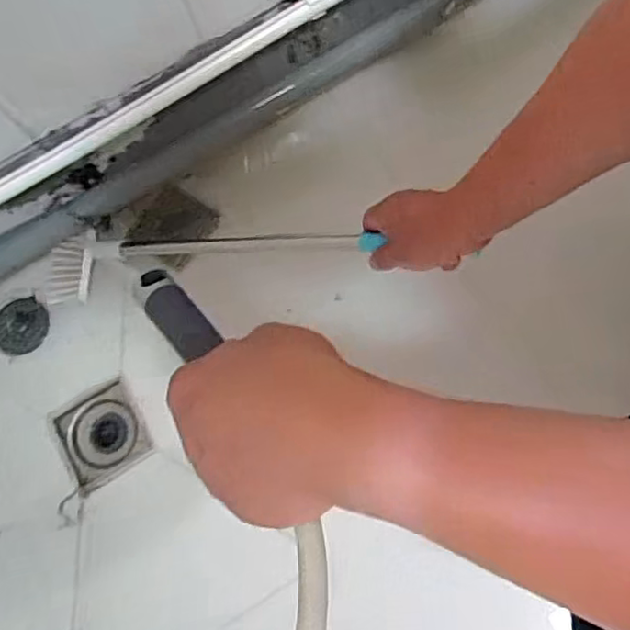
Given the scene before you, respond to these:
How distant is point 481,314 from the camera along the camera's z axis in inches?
29.84

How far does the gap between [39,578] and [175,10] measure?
62.2cm

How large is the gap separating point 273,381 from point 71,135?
0.494 metres

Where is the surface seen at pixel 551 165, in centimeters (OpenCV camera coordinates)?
(16.5, -10.4, 41.9)

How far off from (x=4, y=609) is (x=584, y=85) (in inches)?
30.10

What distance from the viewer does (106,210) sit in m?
0.707

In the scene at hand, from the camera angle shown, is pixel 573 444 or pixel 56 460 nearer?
pixel 573 444

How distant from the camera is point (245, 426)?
276mm

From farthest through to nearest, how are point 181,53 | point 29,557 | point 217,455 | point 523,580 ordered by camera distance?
point 29,557 > point 181,53 > point 217,455 > point 523,580

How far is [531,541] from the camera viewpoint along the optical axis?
9.21 inches

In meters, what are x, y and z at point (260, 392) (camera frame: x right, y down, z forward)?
(-0.024, 0.034, 0.275)

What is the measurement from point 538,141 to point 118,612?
642 mm

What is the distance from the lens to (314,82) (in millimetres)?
700

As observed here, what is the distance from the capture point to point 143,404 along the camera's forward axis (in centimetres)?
74.7

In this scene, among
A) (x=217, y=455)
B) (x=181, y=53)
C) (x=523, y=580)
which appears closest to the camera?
(x=523, y=580)

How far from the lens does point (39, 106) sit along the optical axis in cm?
60.6

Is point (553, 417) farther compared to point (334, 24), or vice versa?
point (334, 24)

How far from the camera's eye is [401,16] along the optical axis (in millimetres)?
687

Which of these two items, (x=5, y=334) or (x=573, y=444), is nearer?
(x=573, y=444)

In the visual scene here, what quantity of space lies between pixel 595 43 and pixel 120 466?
643mm

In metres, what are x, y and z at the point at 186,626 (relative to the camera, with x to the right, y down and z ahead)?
(-0.138, 0.337, 0.695)

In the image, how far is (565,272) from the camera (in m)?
0.736

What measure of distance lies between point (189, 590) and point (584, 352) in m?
0.527
